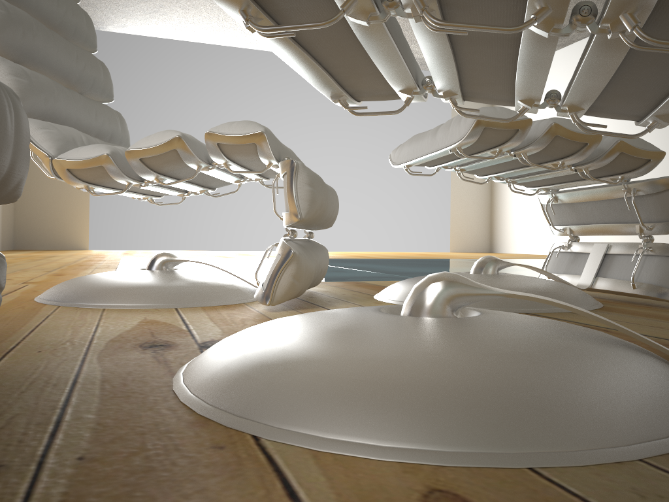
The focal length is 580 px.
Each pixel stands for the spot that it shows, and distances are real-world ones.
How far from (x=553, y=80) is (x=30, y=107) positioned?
681 centimetres

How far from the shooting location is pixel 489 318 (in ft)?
1.95

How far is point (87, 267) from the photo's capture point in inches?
107

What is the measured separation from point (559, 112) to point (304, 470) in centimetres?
58

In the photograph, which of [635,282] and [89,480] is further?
[635,282]

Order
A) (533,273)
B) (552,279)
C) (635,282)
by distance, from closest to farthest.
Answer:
(635,282) < (552,279) < (533,273)

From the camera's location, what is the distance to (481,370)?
45cm

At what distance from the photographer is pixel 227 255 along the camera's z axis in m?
5.13

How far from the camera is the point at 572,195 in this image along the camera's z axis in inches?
62.5

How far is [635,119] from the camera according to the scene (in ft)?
2.54

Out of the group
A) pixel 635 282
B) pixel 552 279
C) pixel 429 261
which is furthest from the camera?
pixel 429 261

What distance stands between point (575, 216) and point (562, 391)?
1.31 m

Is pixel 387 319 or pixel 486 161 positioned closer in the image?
pixel 387 319

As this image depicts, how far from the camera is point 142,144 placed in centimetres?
116

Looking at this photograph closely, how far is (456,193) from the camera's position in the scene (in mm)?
7955

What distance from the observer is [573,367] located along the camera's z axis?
467 mm

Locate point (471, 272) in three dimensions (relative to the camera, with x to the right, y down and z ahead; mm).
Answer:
(344, 99, 1456)

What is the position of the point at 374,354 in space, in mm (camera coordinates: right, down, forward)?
(33, 101, 482)

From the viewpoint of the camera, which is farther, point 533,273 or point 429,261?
point 429,261

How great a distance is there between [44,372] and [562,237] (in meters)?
6.86

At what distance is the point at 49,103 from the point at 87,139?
11 centimetres

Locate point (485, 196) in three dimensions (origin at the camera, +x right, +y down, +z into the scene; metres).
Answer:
(2.11, -0.52, 8.11)

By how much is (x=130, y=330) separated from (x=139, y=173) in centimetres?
43
